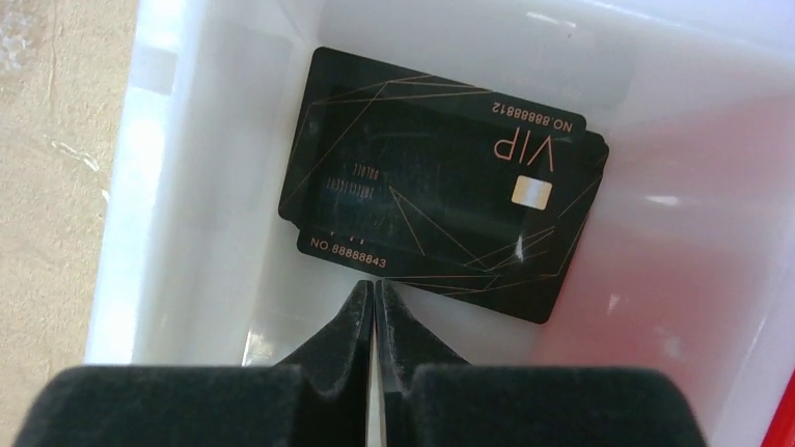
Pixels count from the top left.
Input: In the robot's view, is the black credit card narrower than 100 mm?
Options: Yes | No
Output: Yes
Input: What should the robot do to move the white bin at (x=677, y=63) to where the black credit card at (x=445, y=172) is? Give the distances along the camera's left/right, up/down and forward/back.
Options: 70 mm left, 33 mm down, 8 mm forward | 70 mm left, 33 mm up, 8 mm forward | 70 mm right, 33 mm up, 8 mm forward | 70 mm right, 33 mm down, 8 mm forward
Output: 70 mm left, 33 mm down, 8 mm forward
